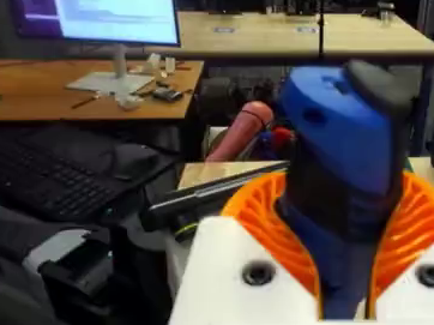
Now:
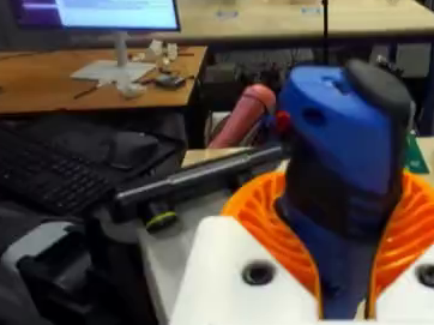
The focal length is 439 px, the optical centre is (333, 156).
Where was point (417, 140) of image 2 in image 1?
[410, 160]
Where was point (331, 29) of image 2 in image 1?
[326, 48]
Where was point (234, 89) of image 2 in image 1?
[229, 104]
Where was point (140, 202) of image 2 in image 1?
[170, 213]
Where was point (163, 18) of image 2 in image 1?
[164, 33]
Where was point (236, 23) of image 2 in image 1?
[233, 39]
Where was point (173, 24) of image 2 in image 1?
[173, 39]
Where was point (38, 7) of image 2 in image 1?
[40, 18]
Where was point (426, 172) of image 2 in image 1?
hidden
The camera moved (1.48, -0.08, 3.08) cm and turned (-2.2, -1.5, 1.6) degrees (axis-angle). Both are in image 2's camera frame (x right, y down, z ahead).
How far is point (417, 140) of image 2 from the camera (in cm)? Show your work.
Match in image 1: (410, 160)
Lens distortion: small
With the camera's turn undone = (410, 160) rotated by (2.2, 1.5, -1.6) degrees = (422, 141)
Parallax in x = 422 - 417 = 5 px, too small to triangulate
Depth ≈ 94.8 cm
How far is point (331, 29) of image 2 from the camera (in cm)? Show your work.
Match in image 1: (326, 48)
Lens distortion: small
With the camera's turn undone = (326, 48) rotated by (2.2, 1.5, -1.6) degrees = (334, 30)
Parallax in x = 334 - 331 = 3 px, too small to triangulate
Depth ≈ 209.0 cm
